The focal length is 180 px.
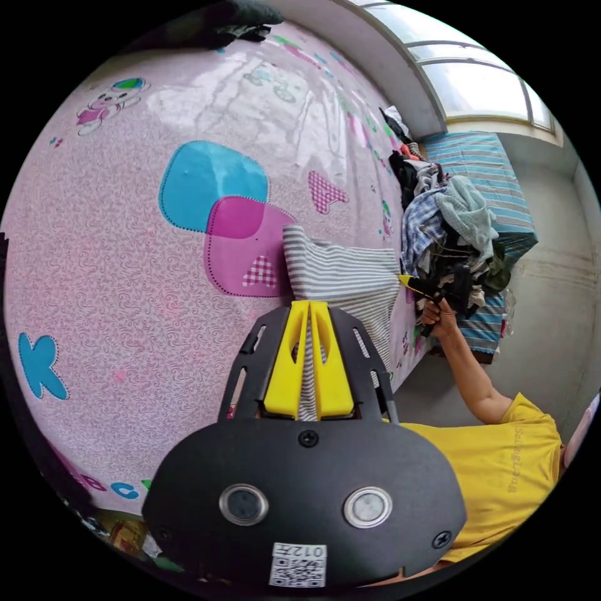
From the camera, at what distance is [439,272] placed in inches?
28.18

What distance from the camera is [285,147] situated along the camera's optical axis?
23.8cm

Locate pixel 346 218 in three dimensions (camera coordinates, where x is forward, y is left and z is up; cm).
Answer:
(34.8, -9.6, 18.6)

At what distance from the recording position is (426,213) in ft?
1.887

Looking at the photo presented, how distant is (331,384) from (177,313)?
18.2cm

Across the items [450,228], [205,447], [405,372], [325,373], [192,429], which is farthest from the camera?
[405,372]

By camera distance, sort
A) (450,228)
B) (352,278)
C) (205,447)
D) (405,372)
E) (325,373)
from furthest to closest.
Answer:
(405,372) > (450,228) > (352,278) > (325,373) > (205,447)

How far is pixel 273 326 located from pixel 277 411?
4.8cm

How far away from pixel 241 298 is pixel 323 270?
0.470ft

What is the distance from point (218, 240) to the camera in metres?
0.191

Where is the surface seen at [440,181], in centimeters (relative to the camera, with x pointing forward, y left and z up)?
(58.5, -69.4, 61.7)

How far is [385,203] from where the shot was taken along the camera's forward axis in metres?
0.507

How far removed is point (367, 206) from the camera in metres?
0.410

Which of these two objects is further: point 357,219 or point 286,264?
point 357,219

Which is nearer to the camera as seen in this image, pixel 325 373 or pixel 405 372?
pixel 325 373

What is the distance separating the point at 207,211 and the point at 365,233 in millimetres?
357

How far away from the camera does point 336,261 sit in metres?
0.307

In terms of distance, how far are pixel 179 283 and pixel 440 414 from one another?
7.776ft

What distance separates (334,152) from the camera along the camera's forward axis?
31.8cm

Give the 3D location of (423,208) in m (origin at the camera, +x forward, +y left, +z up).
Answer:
(0.579, -0.517, 0.409)

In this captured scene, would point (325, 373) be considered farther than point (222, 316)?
No

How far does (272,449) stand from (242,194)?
26.1 cm

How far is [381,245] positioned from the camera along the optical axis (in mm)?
466
